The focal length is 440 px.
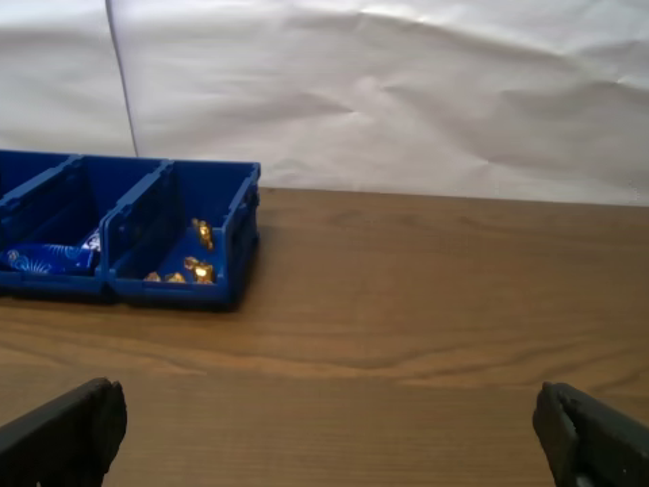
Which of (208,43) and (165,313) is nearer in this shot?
(165,313)

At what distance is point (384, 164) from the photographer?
23.28 inches

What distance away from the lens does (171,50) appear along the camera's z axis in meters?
0.532

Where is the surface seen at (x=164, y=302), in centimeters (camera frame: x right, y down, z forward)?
(-13.8, 5.1, 38.4)

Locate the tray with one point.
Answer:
(230,203)

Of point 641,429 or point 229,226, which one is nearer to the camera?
point 641,429

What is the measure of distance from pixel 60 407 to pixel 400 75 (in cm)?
52.9

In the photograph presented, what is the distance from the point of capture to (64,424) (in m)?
0.078

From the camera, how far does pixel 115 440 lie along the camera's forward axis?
0.312 feet

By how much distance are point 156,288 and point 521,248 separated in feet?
1.268

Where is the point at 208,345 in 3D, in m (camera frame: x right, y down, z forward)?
(-0.091, 0.081, 0.350)

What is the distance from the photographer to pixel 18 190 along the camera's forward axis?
39.3 cm

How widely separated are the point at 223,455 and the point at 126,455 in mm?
58

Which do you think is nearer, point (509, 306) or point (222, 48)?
point (509, 306)

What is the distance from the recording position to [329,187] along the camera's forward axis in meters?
0.614

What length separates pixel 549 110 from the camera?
1.790 ft

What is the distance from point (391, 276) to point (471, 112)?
0.254m

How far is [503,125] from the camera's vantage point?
21.97 inches
